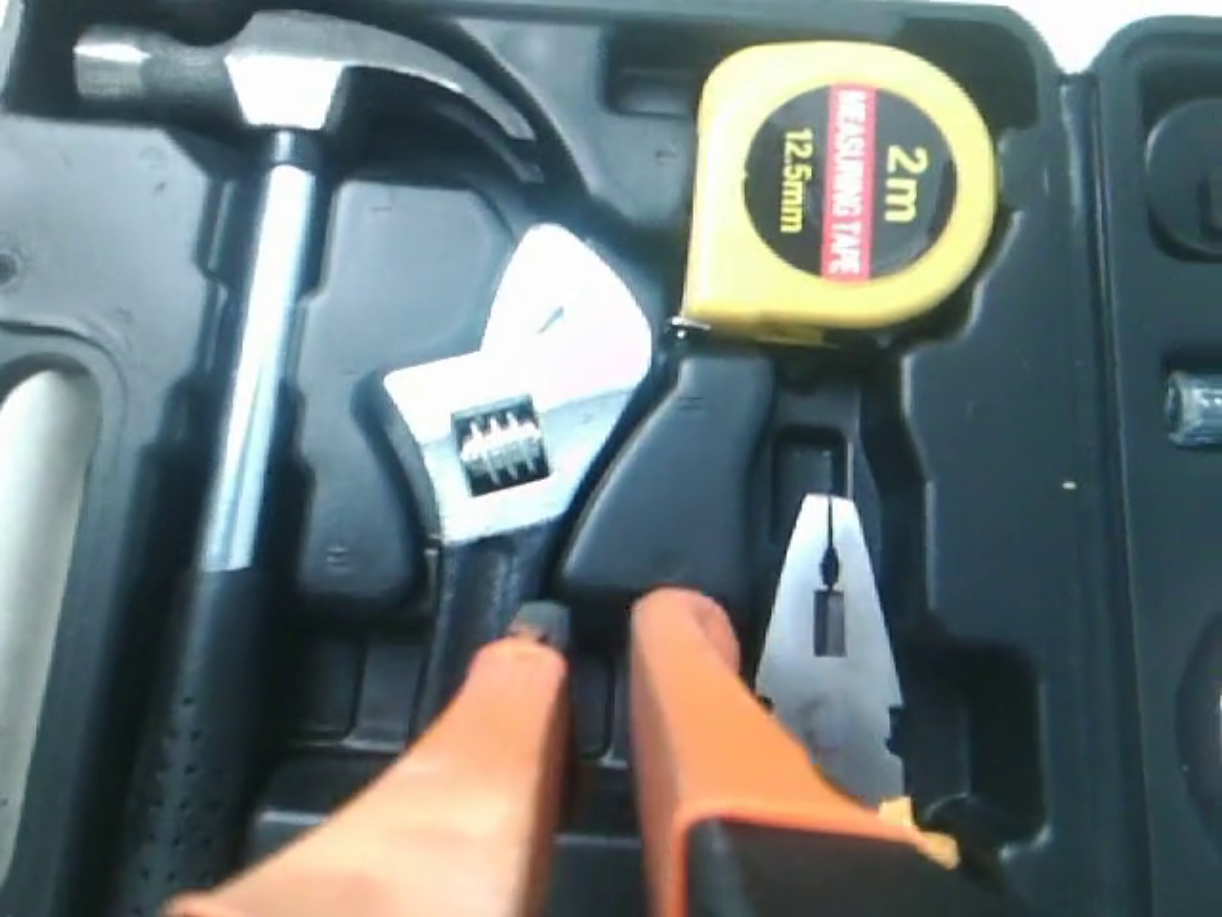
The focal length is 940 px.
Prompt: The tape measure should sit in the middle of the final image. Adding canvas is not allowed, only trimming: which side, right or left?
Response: left

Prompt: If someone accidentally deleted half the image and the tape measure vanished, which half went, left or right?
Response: right

